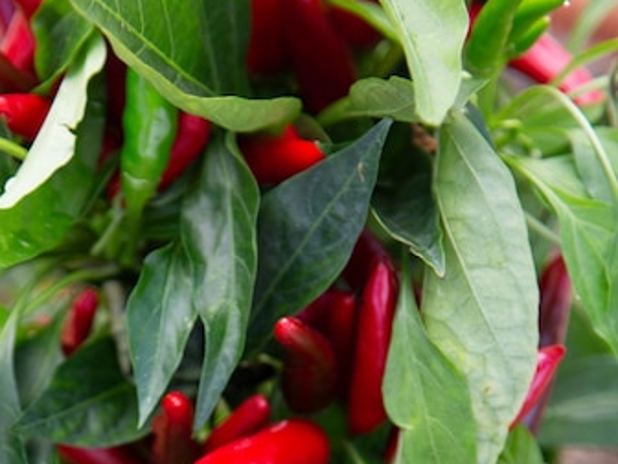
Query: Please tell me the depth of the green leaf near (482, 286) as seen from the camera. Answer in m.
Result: ~0.421 meters
